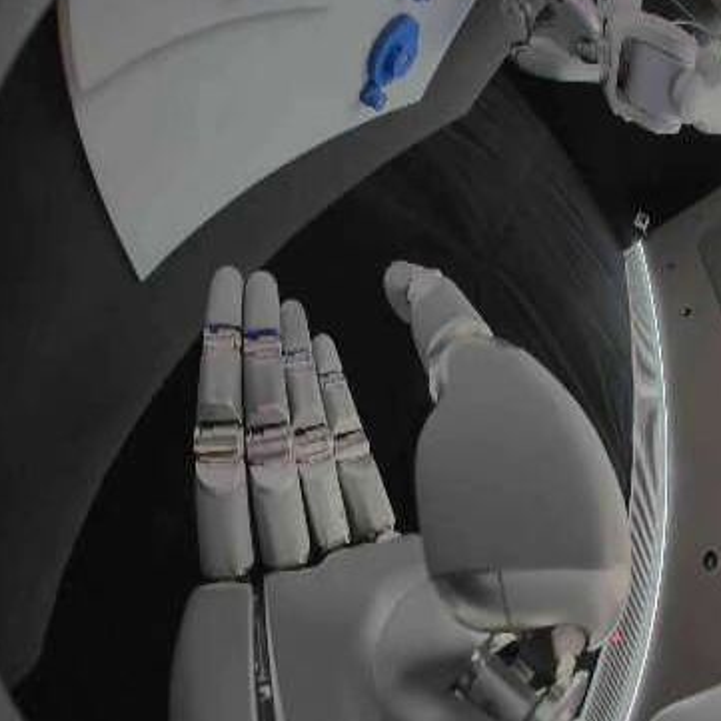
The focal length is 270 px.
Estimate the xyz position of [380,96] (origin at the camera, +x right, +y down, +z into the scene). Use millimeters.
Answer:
(12, -211, 222)

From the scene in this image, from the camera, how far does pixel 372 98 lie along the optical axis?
0.222 m

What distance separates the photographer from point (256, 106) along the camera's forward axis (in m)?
0.149

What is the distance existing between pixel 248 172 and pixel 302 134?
58 mm

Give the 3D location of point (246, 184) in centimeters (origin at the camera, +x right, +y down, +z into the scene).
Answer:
(-9.6, -11.5, 19.7)

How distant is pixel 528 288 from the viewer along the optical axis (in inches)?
43.61

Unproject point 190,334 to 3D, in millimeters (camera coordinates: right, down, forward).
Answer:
(-193, -26, 276)

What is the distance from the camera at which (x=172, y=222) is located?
0.150m

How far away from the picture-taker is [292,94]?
0.165 m

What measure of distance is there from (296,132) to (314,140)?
0.108 feet

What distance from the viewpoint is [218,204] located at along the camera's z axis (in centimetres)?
18.4

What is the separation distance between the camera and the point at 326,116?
0.214 m

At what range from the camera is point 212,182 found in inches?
6.42

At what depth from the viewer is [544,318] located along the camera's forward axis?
3.579 ft
